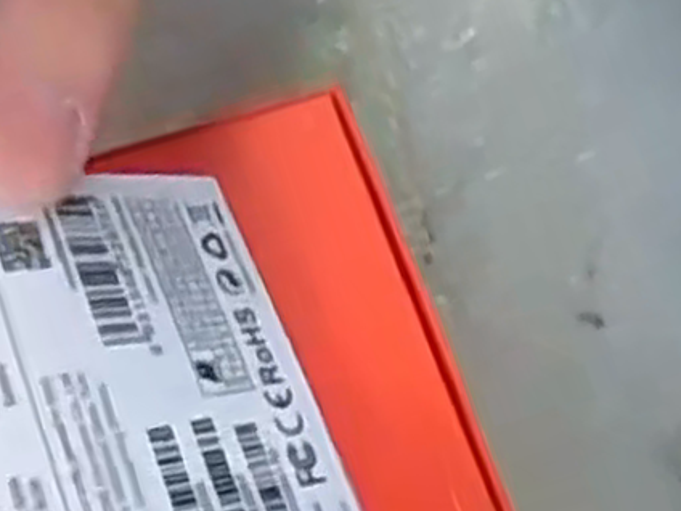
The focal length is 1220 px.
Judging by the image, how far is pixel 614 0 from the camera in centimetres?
31.4

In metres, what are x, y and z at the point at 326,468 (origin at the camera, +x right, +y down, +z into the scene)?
(-0.002, 0.031, 0.175)

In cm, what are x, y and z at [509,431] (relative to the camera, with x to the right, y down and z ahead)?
(3.7, 3.9, 27.0)

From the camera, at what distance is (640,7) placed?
0.313 metres

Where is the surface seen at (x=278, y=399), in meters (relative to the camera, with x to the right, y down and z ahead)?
(-0.009, 0.021, 0.177)

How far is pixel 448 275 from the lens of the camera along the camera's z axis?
0.280 m

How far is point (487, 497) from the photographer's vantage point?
0.664 feet

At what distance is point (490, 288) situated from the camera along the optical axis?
0.279 metres

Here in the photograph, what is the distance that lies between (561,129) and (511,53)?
2.5 cm

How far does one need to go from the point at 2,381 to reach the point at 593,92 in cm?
19.2

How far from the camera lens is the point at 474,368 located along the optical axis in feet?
0.894

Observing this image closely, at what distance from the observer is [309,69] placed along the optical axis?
304mm

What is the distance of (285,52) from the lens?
0.304 m

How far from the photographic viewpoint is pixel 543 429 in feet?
0.887

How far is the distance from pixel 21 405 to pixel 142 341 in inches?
0.87

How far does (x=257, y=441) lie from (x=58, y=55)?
0.060 metres

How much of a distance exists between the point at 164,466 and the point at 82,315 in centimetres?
2.3
